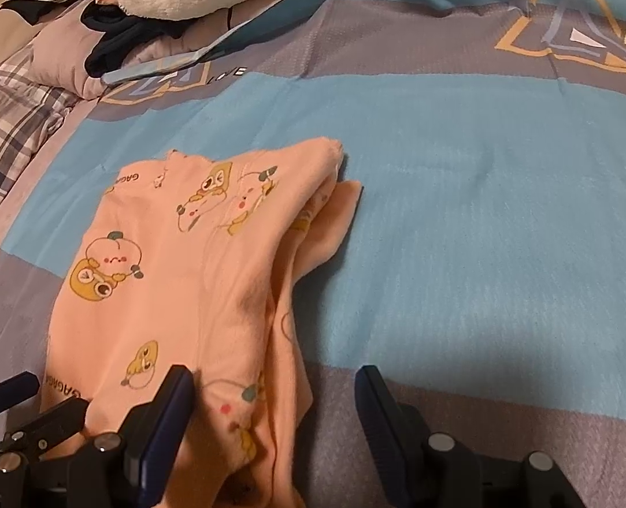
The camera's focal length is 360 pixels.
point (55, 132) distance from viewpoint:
63.1 cm
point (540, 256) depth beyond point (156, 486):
8.1 cm
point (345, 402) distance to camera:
13.6 cm
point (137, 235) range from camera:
20.9 cm
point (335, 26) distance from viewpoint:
33.0 cm
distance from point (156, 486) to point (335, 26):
41.0 cm
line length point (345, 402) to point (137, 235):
16.4 cm
